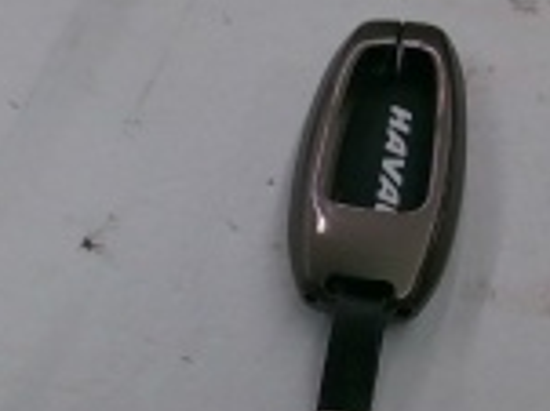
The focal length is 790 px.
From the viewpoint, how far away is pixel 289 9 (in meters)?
0.254

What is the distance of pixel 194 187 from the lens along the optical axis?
0.728 ft

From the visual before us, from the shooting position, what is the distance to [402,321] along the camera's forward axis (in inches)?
7.72

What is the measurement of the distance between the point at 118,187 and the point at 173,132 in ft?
0.077

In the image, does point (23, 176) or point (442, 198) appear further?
point (23, 176)

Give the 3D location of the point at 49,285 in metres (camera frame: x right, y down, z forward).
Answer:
(-0.061, 0.022, 0.209)

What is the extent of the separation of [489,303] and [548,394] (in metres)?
0.026

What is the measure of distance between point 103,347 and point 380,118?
0.093 meters

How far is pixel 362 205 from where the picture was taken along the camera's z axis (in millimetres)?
195

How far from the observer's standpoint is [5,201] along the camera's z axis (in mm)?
224

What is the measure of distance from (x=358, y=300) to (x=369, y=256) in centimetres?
1.1

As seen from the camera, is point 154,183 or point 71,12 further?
point 71,12

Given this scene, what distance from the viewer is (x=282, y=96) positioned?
236 millimetres

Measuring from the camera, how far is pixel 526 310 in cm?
19.6

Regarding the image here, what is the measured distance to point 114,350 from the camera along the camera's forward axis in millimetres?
198

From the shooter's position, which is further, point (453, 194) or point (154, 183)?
point (154, 183)

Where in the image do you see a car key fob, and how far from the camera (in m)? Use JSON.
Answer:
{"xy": [380, 176], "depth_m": 0.199}

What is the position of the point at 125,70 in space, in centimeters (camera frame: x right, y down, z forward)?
(-4.7, -4.2, 24.6)
